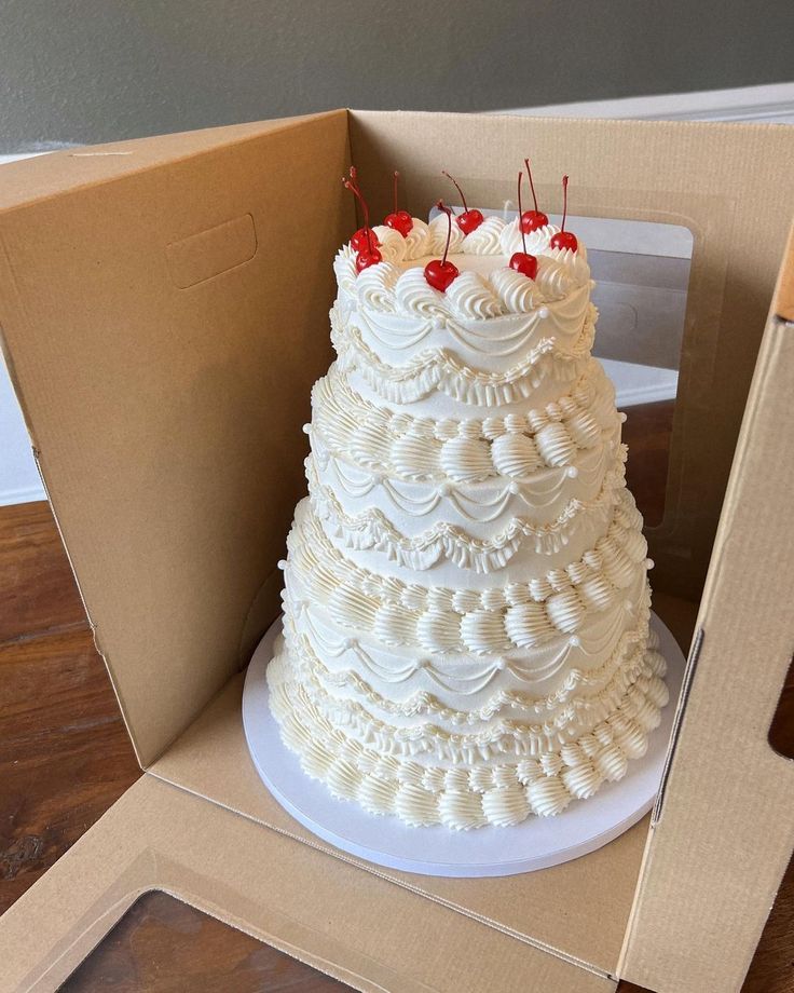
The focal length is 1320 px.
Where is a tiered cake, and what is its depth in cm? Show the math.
Location: (466, 542)
Edges: (457, 227), (466, 827)
Size in the image = √((466 - 457)² + (827 - 227)²) = 600 px
True size ≈ 38.1 cm
Depth = focal length × true size / size in the image = 1320 × 38.1 / 600 = 83.8 cm
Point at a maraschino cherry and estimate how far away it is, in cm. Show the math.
Location: (523, 256)
Edges: (518, 174), (528, 277)
Size in the image = √((528 - 518)² + (277 - 174)²) = 103 px
True size ≈ 6.3 cm
Depth = focal length × true size / size in the image = 1320 × 6.3 / 103 = 80.7 cm
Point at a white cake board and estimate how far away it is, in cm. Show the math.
Location: (443, 840)
Edges: (265, 785), (647, 807)
Size in the image = √((647 - 265)² + (807 - 785)²) = 383 px
True size ≈ 25.5 cm
Depth = focal length × true size / size in the image = 1320 × 25.5 / 383 = 87.9 cm
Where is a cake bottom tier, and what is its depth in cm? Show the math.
Location: (462, 778)
Edges: (300, 759), (643, 752)
Size in the image = √((643 - 300)² + (759 - 752)²) = 343 px
True size ≈ 23.0 cm
Depth = focal length × true size / size in the image = 1320 × 23.0 / 343 = 88.5 cm
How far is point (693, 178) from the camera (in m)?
0.906
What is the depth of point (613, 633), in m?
0.883
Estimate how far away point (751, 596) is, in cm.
64.0
